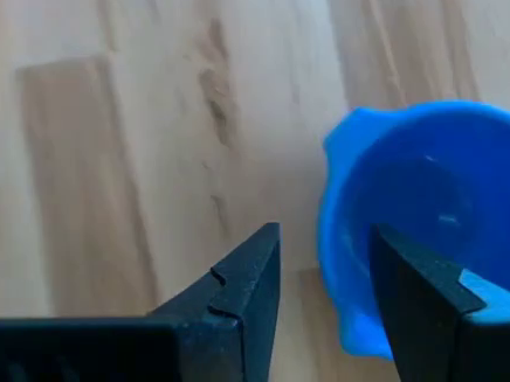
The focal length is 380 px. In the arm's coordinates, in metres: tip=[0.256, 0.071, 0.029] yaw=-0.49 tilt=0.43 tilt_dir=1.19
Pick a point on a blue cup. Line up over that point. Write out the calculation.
Blue cup: at (447, 172)
Going straight down, the gripper lands at: (329, 236)
Gap right in the image ≈ 0.047 m
Gap up in the image ≈ 0.020 m
Image right, in the arm's axes = (cos(yaw), sin(yaw)) = (cos(-0.49), sin(-0.49)) = (0.882, -0.471)
Image up, in the arm's axes = (-sin(yaw), cos(yaw)) = (0.471, 0.882)
Move = gap right × image right + gap up × image up = 0.047 × (0.882, -0.471) + 0.020 × (0.471, 0.882) = (0.051, -0.004) m
Target = tip + move = (0.256, 0.071) + (0.051, -0.004) = (0.307, 0.067) m
Distance to move = √(0.051² + (-0.004)²) = 0.051 m
Lined up before the move (within 0.02 m)? 0.051 ≥ 0.02, so no
